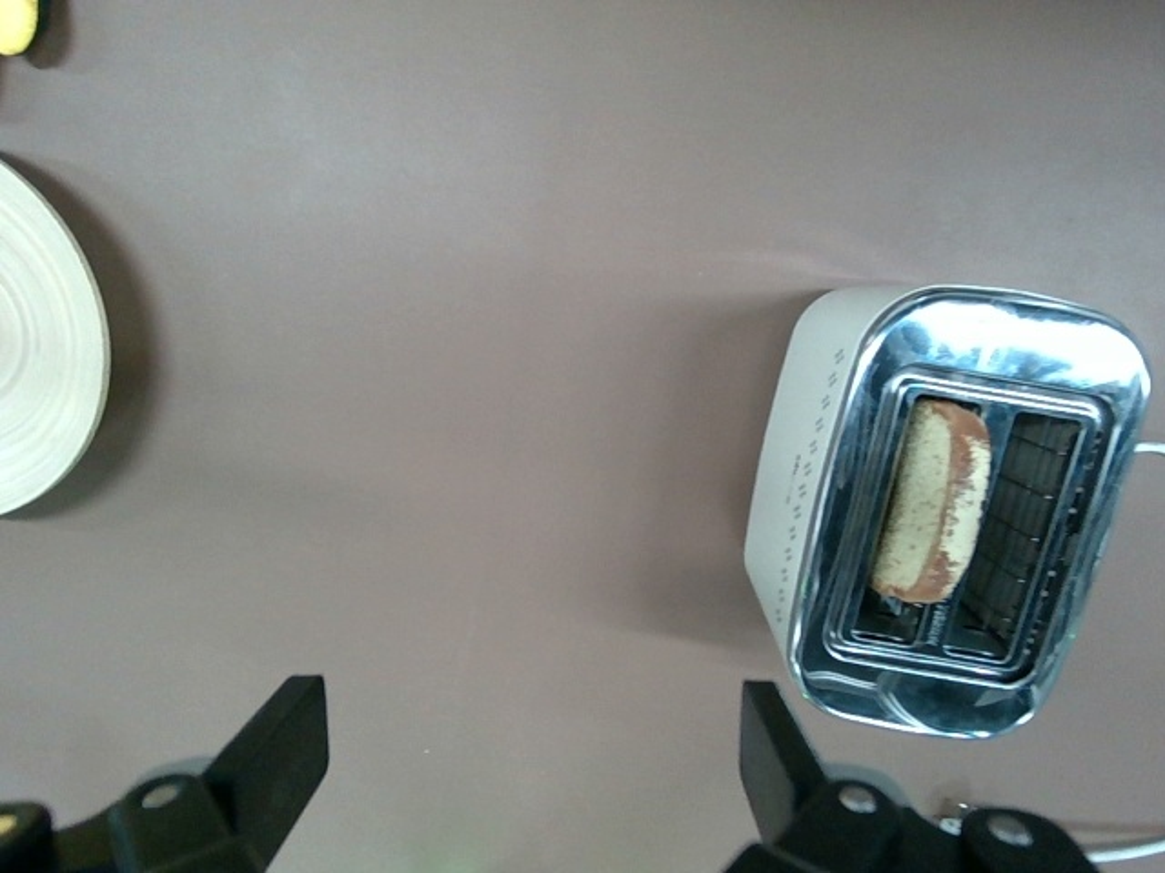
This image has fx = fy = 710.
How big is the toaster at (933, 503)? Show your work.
Actual size ≈ 24.9 cm
Edge pixels: (877, 723), (989, 288)
Apparent size = √((989 − 877)² + (723 − 288)²) = 449 px
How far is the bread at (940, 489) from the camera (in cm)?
38.0
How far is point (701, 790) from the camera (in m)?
0.617
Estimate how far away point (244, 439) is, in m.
0.574
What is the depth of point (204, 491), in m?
0.586
